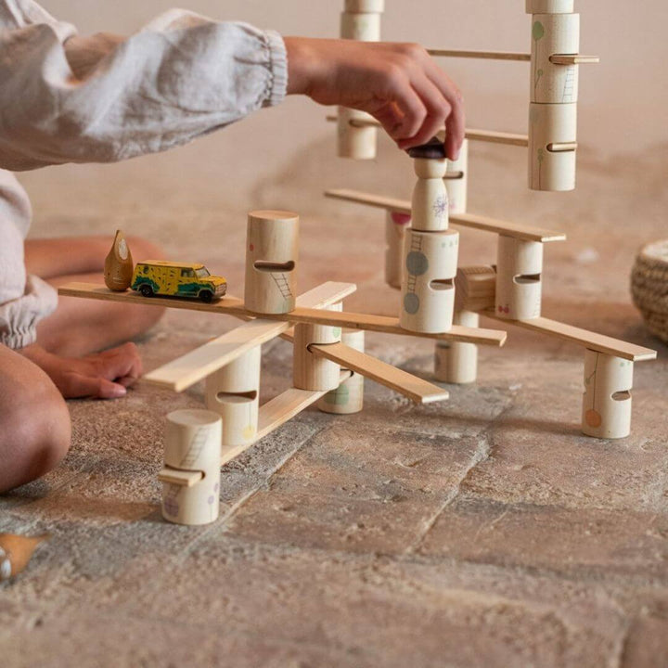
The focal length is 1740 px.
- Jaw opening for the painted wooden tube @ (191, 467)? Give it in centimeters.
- 3.3 centimeters.
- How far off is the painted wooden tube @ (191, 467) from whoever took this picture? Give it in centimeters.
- 105.2 centimeters.
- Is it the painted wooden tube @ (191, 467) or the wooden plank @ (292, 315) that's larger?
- The wooden plank.
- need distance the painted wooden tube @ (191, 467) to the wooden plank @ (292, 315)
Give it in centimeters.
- 13.1 centimeters.
